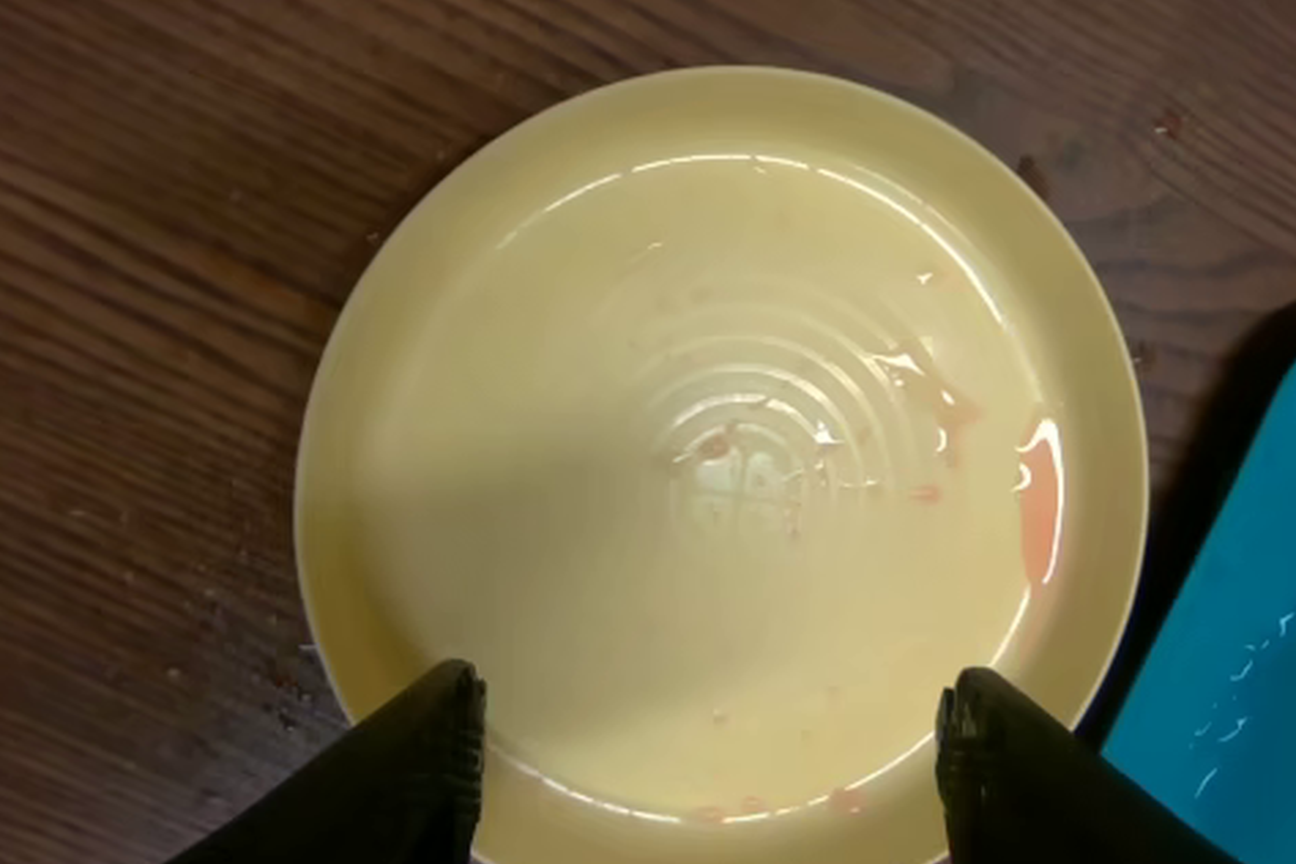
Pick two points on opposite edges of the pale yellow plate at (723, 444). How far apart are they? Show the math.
Actual size ≈ 19.0 cm
Edge pixels: (299, 475), (1144, 475)
Size in the image = 1144 - 299 = 845 px
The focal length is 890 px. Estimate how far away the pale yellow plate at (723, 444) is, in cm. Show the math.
Depth = focal length * actual size / size in the image = 890 * 19.0 / 845 = 20.0 cm
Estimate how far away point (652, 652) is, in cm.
21.4
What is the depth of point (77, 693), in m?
0.20
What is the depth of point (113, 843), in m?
0.20
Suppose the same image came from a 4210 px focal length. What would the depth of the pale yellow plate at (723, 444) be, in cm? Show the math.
Depth = focal length * actual size / size in the image = 4210 * 19.0 / 845 = 94.7 cm
